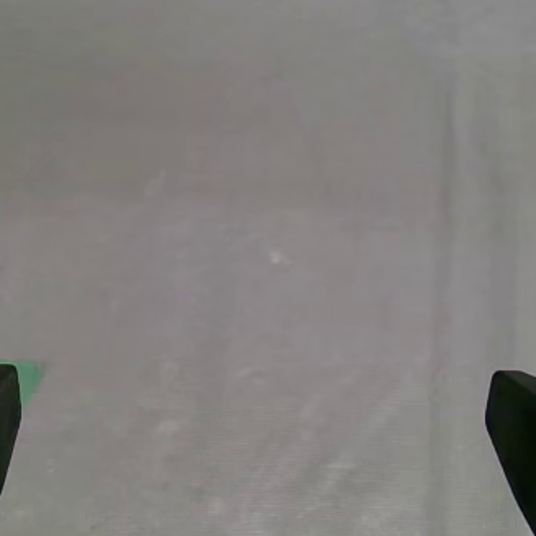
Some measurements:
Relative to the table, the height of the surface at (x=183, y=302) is 0.00 m.
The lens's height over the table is 0.26 m.
